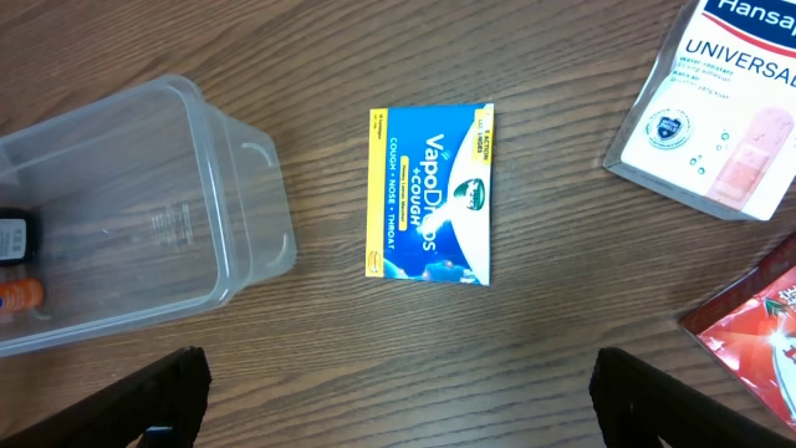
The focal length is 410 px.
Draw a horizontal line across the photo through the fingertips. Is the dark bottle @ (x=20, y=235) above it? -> yes
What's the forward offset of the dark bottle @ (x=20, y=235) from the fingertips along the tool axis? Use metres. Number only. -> 0.248
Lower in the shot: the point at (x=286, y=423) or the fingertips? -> the point at (x=286, y=423)
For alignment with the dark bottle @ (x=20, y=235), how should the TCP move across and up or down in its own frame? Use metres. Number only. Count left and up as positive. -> 0.339, -0.089
